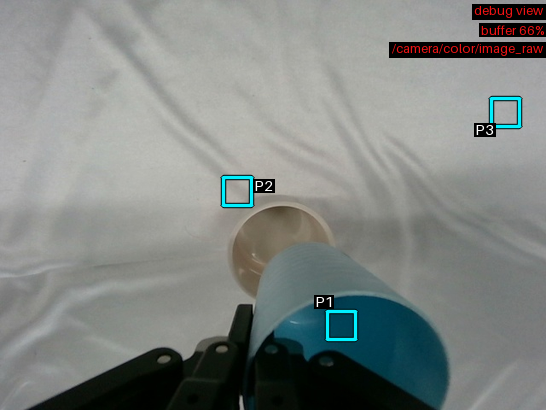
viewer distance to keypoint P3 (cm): 37.5
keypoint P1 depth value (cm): 19.0
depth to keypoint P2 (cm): 36.2
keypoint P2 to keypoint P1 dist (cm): 20.8
